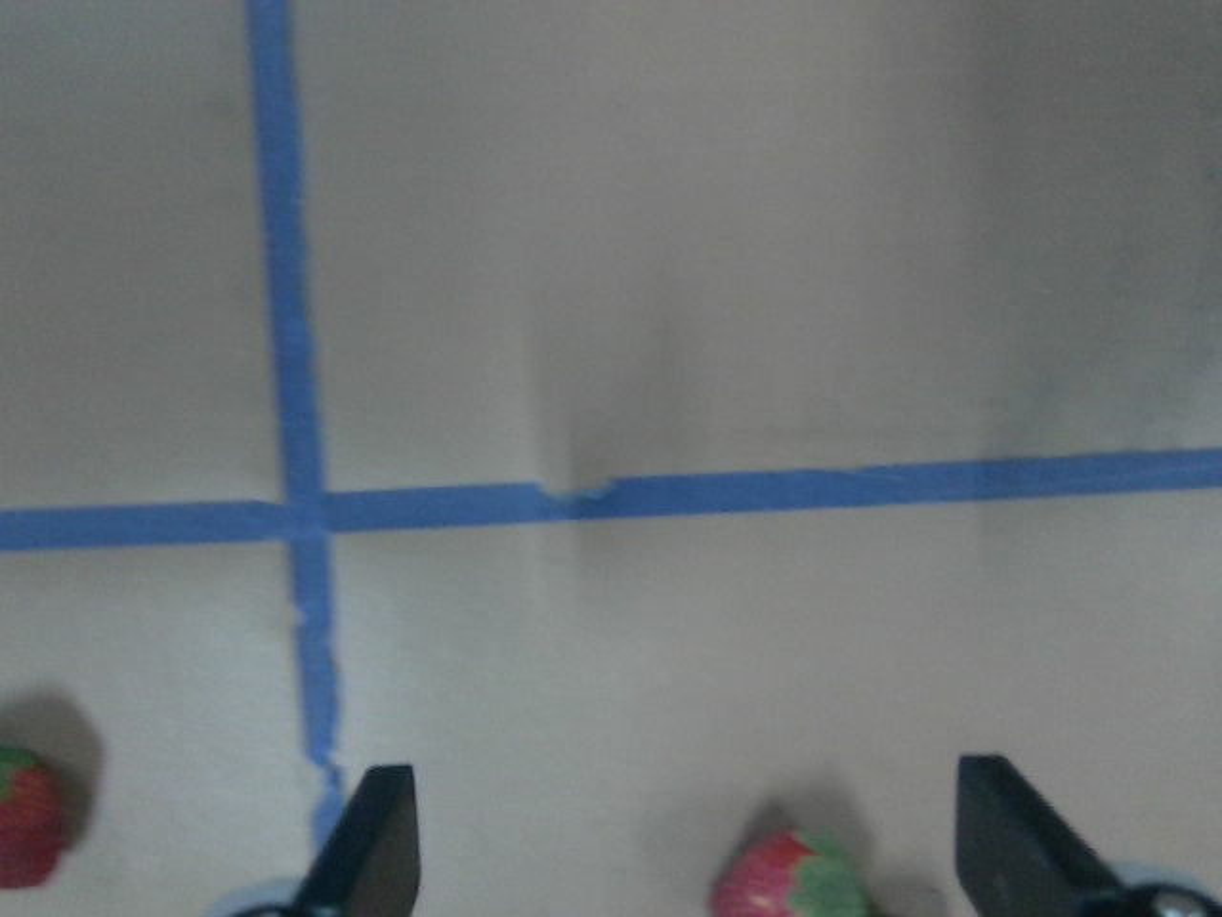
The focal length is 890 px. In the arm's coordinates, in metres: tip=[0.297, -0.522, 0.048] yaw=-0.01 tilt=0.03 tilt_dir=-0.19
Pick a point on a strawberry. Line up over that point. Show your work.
Strawberry: pixel (31, 816)
Going straight down, the gripper lands at: (659, 677)
Offset right in the image ≈ -0.142 m
Offset up in the image ≈ -0.021 m
Image right, in the arm's axes = (cos(yaw), sin(yaw)) = (cos(-0.01), sin(-0.01)) = (1.000, -0.010)
Image up, in the arm's axes = (-sin(yaw), cos(yaw)) = (0.010, 1.000)
Move = offset right × image right + offset up × image up = -0.142 × (1.000, -0.010) + (-0.021) × (0.010, 1.000) = (-0.142, -0.020) m
Target = tip + move = (0.297, -0.522) + (-0.142, -0.020) = (0.155, -0.542) m
Distance to move = √((-0.142)² + (-0.020)²) = 0.143 m
Lined up before moving (within 0.02 m)? 0.143 ≥ 0.02, so no
